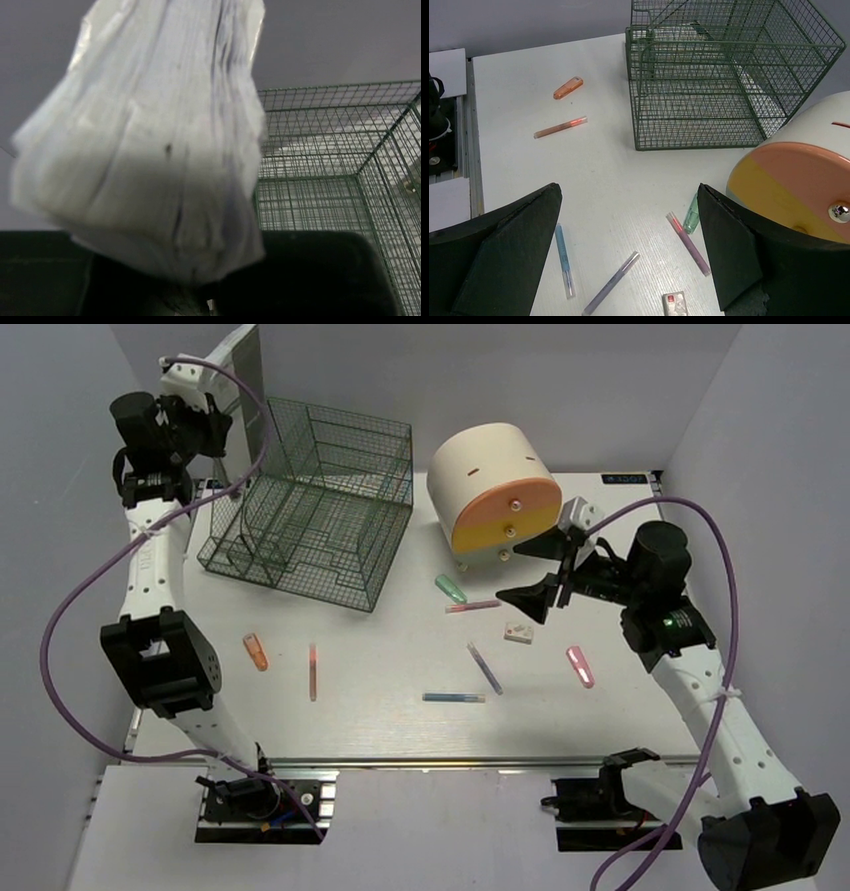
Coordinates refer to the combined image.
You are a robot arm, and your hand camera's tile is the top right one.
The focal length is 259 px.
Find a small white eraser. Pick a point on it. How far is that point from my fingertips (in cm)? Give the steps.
Where the fingertips would meet: at (628, 190), depth ≈ 14.9 cm
Small white eraser: at (674, 304), depth ≈ 37.8 cm
Ahead = object depth - fingertip depth = 37.8 - 14.9 = 22.9 cm
Right of the fingertips ≈ 5.7 cm
Down from the fingertips ≈ 19.4 cm
Straight-line distance = √(ahead² + right² + down²) = √(22.9² + 5.7² + 19.4²) = 30.5 cm
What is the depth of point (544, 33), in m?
0.74
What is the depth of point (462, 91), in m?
0.60
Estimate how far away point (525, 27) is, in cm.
71.4
